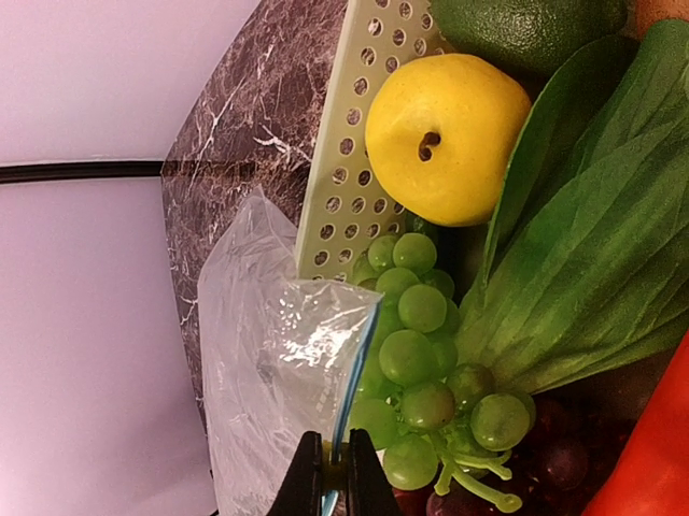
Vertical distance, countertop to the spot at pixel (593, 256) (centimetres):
6.8
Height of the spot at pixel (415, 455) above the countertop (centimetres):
10.7
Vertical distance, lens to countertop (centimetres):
18.5
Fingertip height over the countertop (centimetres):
13.1
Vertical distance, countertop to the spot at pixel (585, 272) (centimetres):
6.9
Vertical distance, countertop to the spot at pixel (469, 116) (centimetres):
6.9
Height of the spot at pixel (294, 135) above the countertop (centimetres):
0.0
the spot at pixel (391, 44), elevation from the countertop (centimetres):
5.9
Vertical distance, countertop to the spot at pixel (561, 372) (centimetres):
6.1
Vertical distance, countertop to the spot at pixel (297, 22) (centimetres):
0.0
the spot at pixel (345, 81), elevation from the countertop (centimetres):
7.7
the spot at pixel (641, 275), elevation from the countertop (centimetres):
6.8
